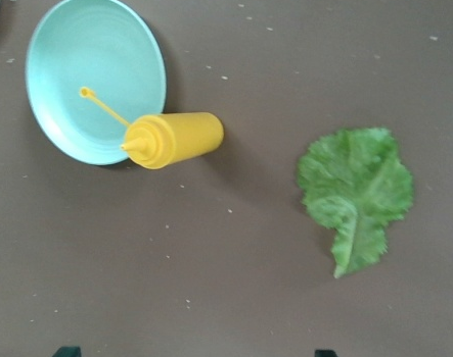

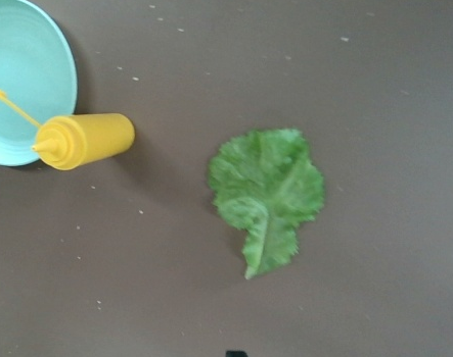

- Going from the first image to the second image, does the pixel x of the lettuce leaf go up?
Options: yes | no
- no
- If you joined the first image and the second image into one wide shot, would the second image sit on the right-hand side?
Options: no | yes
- yes
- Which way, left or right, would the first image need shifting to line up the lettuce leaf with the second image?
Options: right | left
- left
